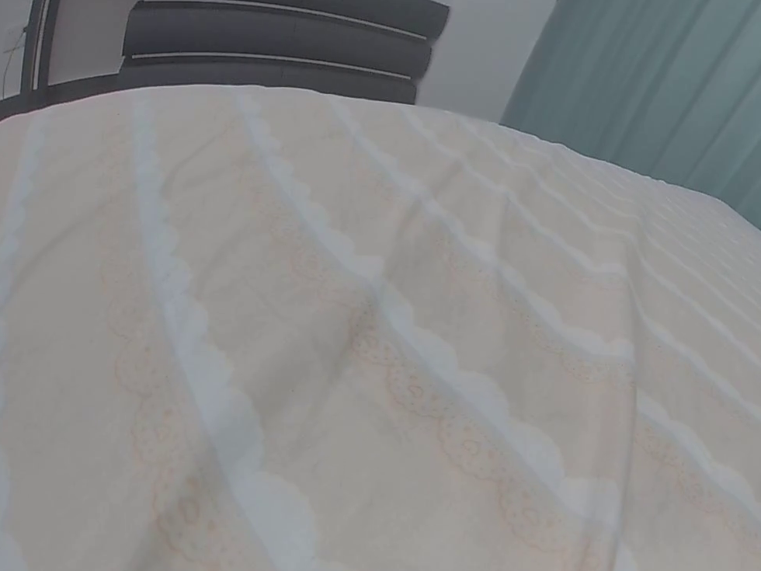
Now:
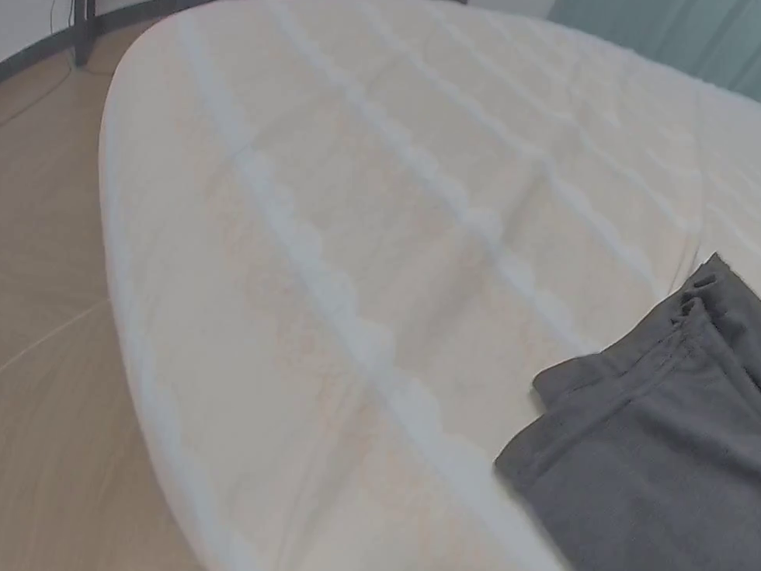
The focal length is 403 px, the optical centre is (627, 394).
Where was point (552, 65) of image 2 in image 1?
[409, 168]
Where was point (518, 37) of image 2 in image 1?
[376, 131]
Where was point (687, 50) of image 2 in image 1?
[640, 144]
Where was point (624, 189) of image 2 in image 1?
[446, 442]
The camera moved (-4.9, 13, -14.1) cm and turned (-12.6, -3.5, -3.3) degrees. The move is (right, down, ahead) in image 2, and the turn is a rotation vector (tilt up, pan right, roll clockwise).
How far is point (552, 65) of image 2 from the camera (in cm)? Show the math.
Match in image 1: (409, 168)
Lens distortion: too large to triangulate
Depth ≈ 34.6 cm
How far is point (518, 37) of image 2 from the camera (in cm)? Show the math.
Match in image 1: (376, 131)
Lens distortion: too large to triangulate
Depth ≈ 35.2 cm
